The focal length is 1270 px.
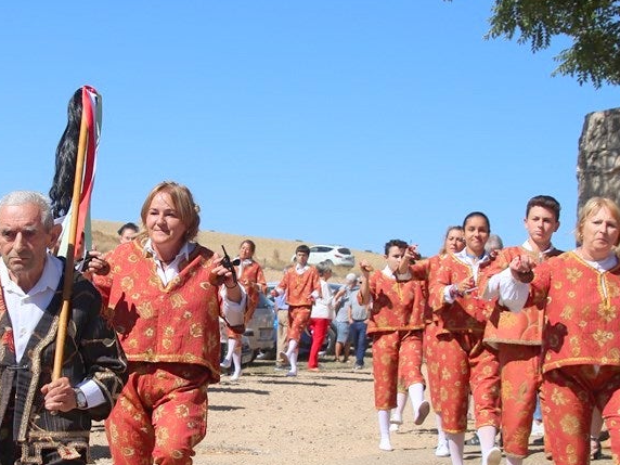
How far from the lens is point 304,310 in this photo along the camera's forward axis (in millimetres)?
21570

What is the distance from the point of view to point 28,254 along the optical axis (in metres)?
4.56

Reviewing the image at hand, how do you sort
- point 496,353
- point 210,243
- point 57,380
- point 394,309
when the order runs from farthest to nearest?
point 210,243
point 394,309
point 496,353
point 57,380

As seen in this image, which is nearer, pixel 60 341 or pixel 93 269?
pixel 60 341

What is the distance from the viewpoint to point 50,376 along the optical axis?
4.53 metres

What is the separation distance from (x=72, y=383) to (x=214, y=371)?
1.89m

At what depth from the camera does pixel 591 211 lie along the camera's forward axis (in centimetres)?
715

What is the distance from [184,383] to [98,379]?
5.21 feet

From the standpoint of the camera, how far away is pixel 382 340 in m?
12.2

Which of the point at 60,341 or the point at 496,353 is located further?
the point at 496,353

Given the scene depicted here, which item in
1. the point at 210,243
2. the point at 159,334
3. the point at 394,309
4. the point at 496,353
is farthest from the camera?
the point at 210,243

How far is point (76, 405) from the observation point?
447 centimetres

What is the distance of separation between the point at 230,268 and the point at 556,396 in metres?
2.02

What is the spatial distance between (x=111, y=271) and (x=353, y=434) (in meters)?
7.65

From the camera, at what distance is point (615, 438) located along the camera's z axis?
22.8 feet

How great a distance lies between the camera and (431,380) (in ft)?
33.7

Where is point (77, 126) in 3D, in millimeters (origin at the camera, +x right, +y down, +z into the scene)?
(-946, -432, 5161)

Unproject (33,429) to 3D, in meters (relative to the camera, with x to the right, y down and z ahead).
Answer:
(-0.98, 0.69, 4.42)

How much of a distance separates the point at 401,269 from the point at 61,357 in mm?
6067

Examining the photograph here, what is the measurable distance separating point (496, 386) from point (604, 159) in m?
3.77

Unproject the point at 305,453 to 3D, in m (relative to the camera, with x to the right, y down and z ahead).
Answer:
(-0.05, 2.12, 12.15)

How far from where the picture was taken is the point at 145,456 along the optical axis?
6162mm

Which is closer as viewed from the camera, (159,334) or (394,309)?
(159,334)
